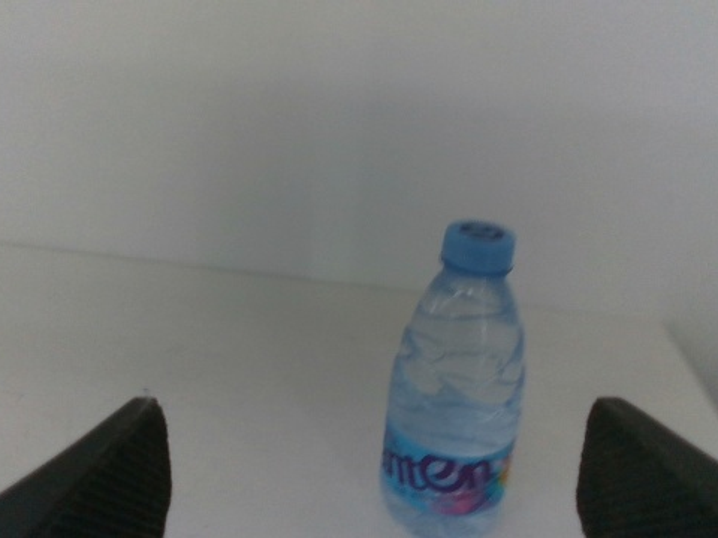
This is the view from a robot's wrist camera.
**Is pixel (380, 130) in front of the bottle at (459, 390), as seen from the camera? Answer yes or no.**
no

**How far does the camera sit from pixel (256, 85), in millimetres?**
540 millimetres

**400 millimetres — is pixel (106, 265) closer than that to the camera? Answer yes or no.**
no

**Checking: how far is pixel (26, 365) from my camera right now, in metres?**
0.451 metres

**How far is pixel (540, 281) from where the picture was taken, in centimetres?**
59.3 centimetres

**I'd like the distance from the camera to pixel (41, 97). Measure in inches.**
22.0 inches

